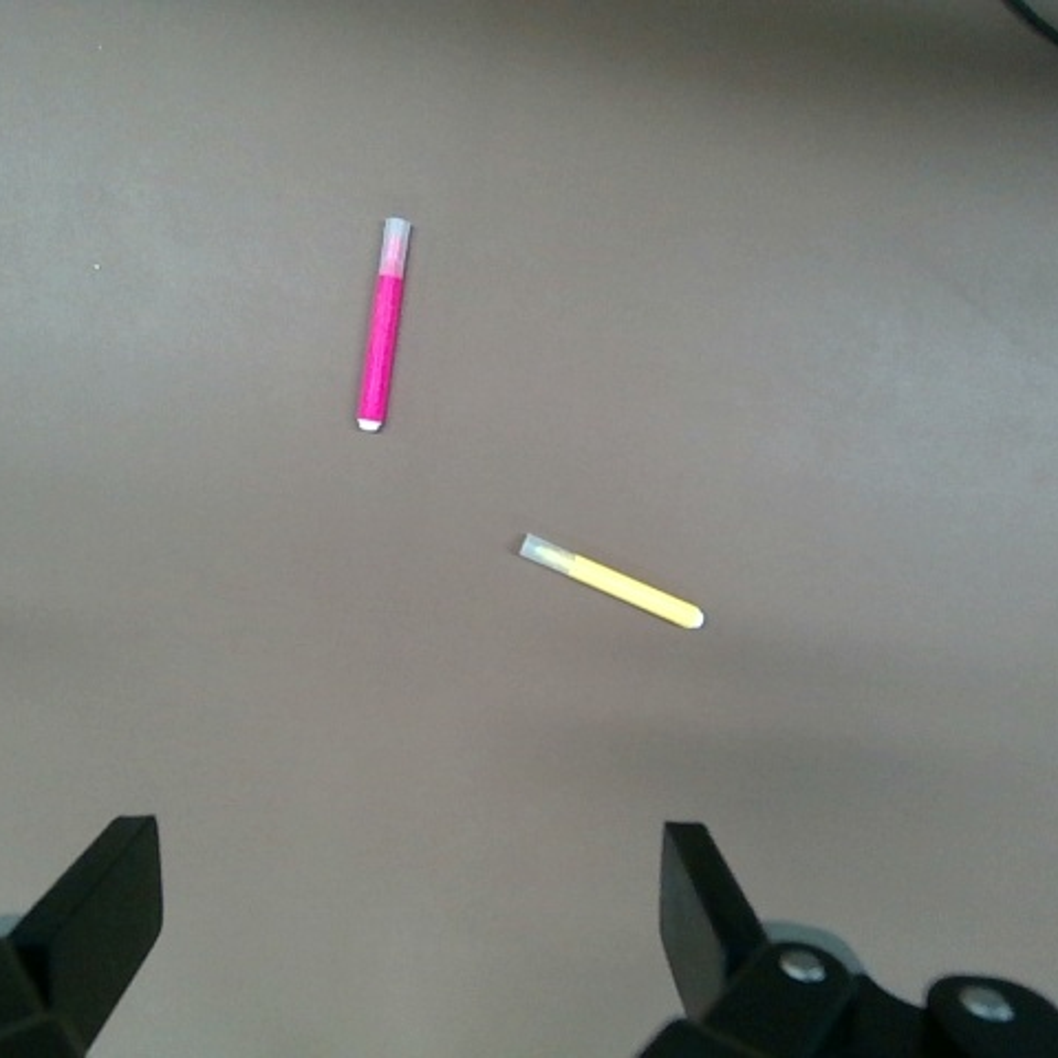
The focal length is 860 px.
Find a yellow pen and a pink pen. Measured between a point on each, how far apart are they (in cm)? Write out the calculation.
Yellow pen: pixel (552, 556), depth: about 57.0 cm
Pink pen: pixel (395, 230), depth: about 53.9 cm
Gap in the image plane: about 23.1 cm
Depth gap = 57.0 - 53.9 = 3.1 cm
Total distance = sqrt(gap in the image plane^2 + depth gap^2) = sqrt(23.1^2 + 3.1^2) = 23.3 cm
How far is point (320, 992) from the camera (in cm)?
61.8
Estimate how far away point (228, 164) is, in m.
0.53
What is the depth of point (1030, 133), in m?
0.54
